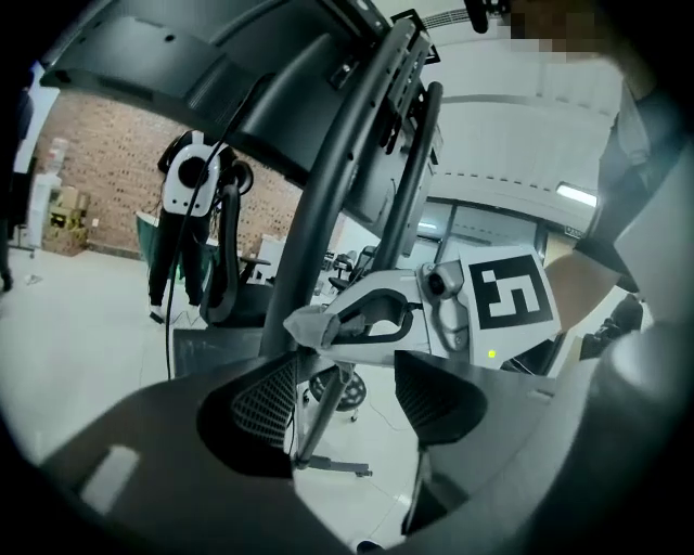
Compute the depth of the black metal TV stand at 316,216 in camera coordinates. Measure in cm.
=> 18.4cm
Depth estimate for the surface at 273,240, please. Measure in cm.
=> 289.0cm
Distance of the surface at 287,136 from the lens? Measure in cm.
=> 20.4cm
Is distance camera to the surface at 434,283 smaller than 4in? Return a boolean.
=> false
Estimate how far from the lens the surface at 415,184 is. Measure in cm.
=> 32.5cm
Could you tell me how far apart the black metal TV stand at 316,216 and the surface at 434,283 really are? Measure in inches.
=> 5.7in
